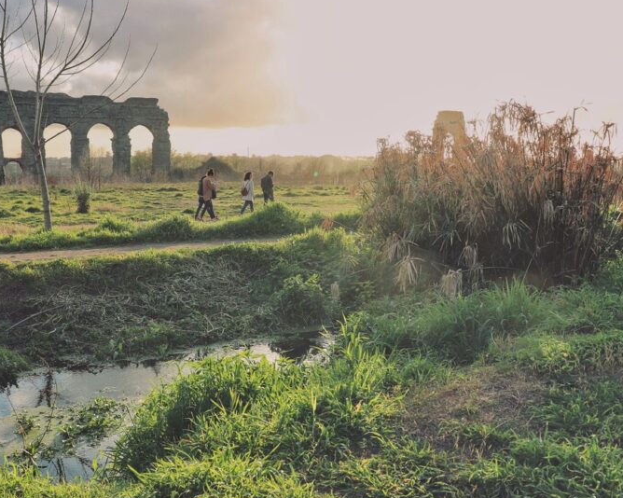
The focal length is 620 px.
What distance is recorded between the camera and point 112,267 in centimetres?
871

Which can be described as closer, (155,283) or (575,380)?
(575,380)

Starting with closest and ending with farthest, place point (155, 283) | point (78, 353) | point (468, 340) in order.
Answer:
point (468, 340), point (78, 353), point (155, 283)

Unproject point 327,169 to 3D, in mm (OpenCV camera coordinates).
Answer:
(1127, -5504, 42593)

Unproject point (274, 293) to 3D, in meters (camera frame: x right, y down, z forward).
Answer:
(-0.52, 0.62, 8.63)

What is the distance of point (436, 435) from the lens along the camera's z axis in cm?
373

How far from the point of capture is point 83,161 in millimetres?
29706

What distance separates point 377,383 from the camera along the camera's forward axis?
4.49 meters

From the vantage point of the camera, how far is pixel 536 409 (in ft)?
12.6

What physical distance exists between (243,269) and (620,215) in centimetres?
544

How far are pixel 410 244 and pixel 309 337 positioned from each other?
1.92 metres

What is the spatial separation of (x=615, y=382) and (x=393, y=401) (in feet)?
4.88

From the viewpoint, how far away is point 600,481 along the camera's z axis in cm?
310

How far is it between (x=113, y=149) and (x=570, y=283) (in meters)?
33.1

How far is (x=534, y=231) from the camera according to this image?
7669mm

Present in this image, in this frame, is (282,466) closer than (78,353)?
Yes

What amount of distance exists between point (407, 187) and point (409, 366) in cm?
405

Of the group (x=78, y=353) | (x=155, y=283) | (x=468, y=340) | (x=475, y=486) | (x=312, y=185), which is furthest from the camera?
(x=312, y=185)

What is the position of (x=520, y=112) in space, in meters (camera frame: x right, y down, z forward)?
(2.63, -1.71, 7.75)

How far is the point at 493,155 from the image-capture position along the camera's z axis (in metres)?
7.78

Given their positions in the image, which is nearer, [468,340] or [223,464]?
[223,464]

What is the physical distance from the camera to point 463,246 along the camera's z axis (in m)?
8.12

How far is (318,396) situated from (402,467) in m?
0.89
